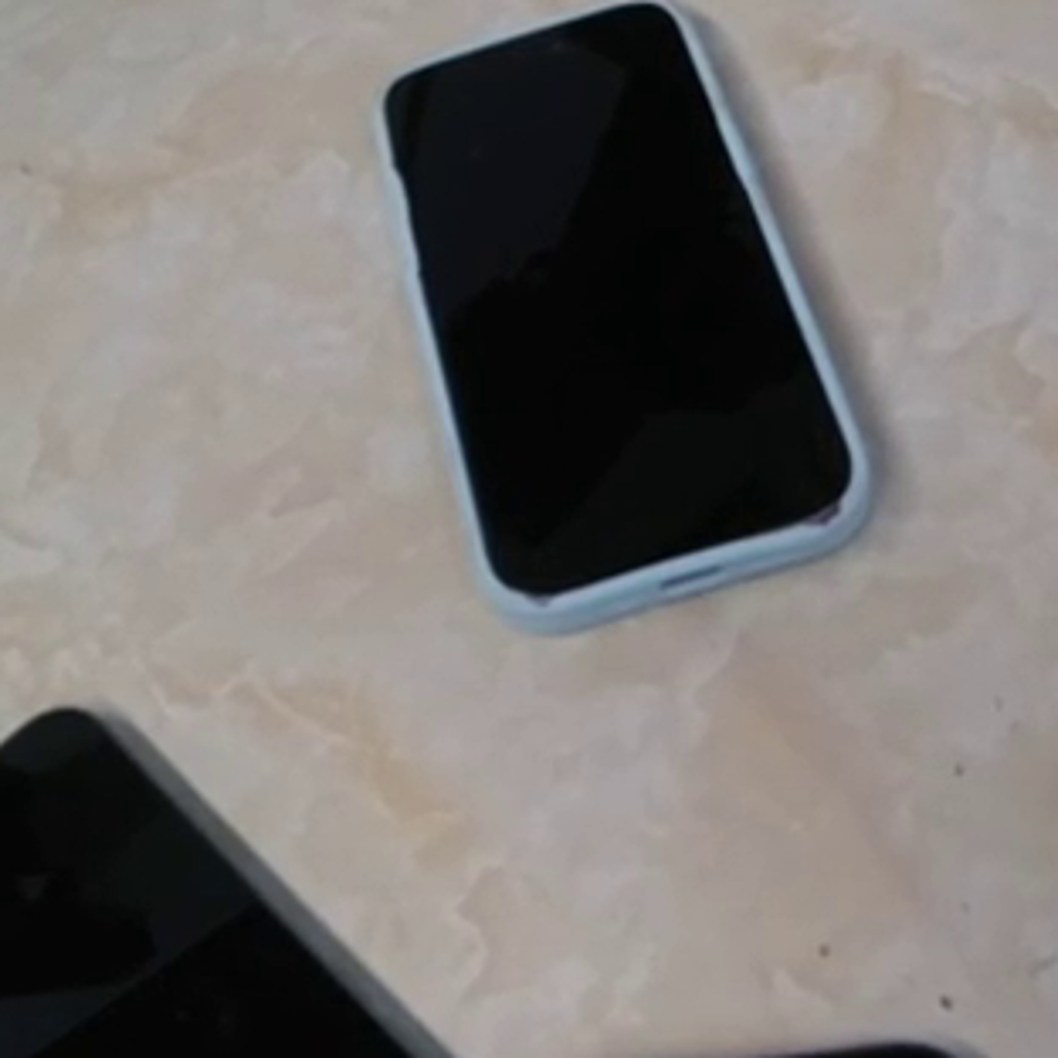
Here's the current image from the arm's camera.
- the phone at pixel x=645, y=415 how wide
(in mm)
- Just about 74 mm.
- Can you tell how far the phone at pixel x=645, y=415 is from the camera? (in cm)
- Looks like 32.9 cm.
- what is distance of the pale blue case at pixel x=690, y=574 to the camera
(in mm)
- I'd say 312 mm.
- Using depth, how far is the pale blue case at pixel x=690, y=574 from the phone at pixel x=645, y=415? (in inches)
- ~1.4 in
